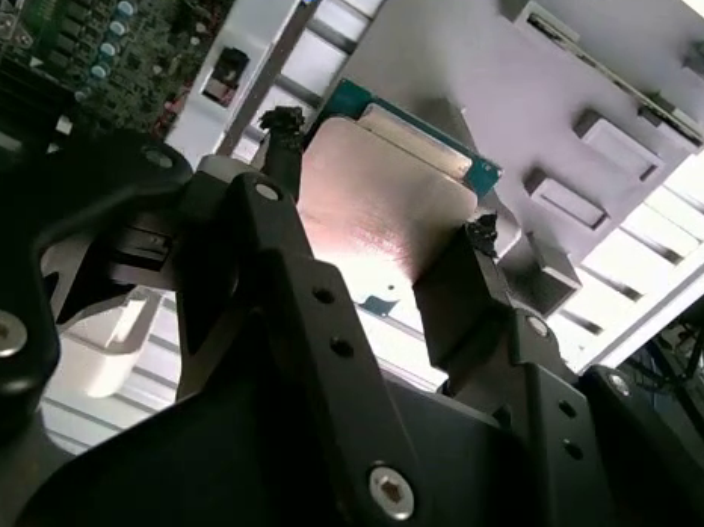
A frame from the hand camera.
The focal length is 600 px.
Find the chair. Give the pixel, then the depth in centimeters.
I can't spot any chair.
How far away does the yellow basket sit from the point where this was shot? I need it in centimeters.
There isn't a yellow basket in this view.
